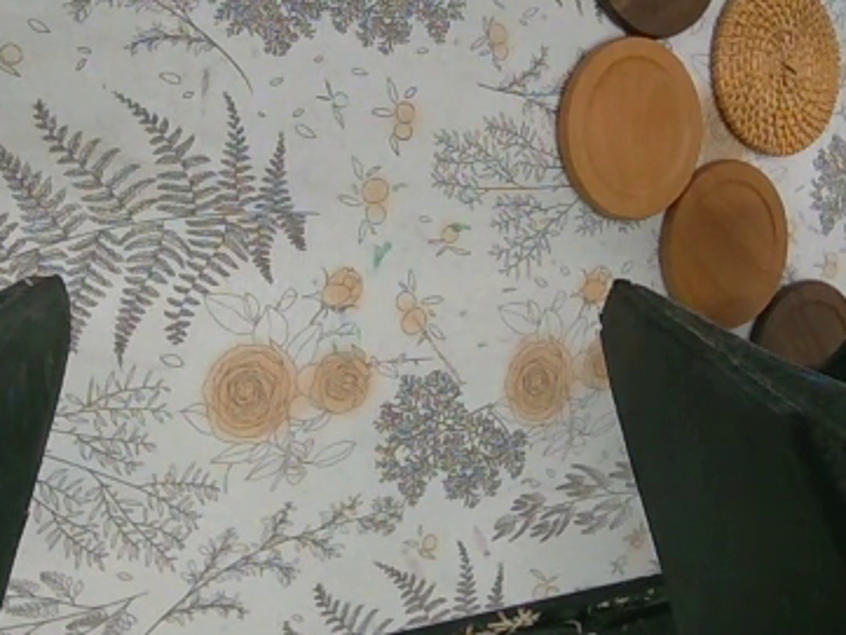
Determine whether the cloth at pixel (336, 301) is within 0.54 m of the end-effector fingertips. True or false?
True

